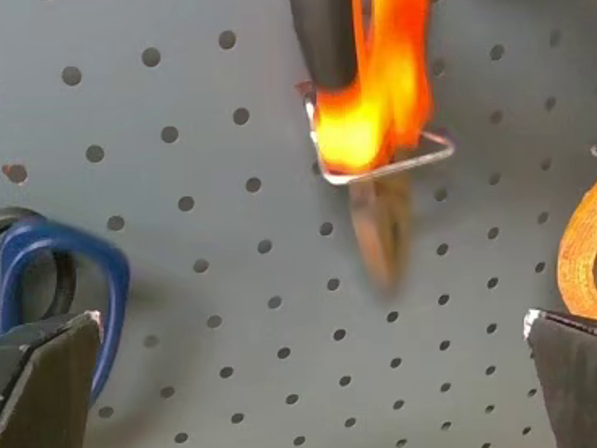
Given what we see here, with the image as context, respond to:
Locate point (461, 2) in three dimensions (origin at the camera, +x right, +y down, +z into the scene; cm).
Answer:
(6.1, -8.3, 24.9)

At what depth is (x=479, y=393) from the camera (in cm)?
33.2

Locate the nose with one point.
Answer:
[378, 221]

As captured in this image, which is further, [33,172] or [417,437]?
[417,437]

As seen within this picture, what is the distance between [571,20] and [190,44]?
158mm

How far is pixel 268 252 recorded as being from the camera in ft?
0.83

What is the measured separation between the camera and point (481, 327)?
1.029ft

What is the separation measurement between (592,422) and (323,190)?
0.17 meters

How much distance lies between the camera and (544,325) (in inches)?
4.14

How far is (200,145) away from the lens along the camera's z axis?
0.750ft

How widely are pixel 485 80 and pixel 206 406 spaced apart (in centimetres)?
17.8

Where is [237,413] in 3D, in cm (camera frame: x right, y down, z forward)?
(-2.7, 8.4, 27.8)

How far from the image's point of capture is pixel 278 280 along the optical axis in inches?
10.25

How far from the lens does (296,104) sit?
0.24 m

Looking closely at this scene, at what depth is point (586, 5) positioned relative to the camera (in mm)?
271

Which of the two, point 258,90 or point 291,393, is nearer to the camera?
point 258,90

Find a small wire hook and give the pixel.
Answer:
[409, 166]

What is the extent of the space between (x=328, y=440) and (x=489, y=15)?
20.0 cm

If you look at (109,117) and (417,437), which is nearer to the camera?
(109,117)
